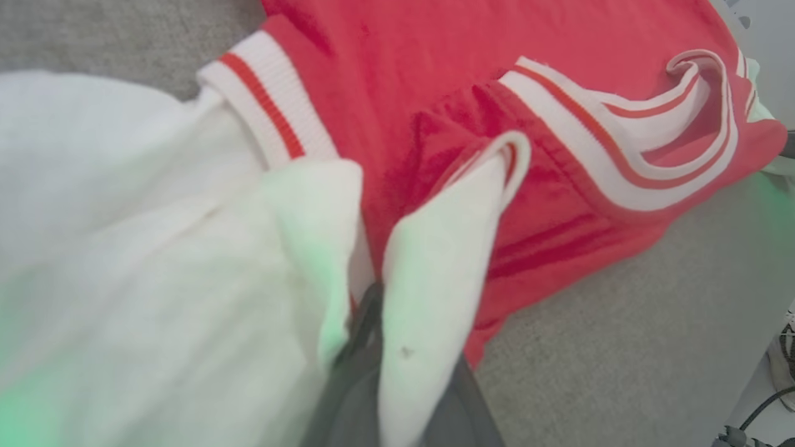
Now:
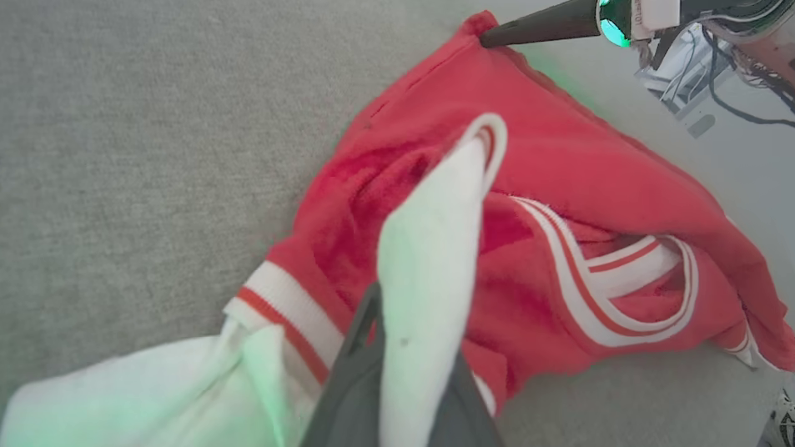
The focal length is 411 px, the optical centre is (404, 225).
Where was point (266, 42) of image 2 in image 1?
out of view
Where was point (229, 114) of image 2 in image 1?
out of view
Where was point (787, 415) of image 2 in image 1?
[788, 326]
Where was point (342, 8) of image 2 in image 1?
out of view
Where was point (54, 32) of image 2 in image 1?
out of view
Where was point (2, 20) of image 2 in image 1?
out of view
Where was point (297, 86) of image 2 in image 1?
out of view
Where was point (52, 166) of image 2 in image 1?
out of view
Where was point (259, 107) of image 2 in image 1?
out of view
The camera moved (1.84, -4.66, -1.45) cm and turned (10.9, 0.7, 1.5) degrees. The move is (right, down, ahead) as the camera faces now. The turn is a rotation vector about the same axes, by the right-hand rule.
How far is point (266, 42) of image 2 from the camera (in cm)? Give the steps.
Same point in image 1: out of view, so can't triangulate
Depth ≈ 19.1 cm
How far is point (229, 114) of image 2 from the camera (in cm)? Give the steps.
Same point in image 1: out of view, so can't triangulate
Depth ≈ 15.8 cm
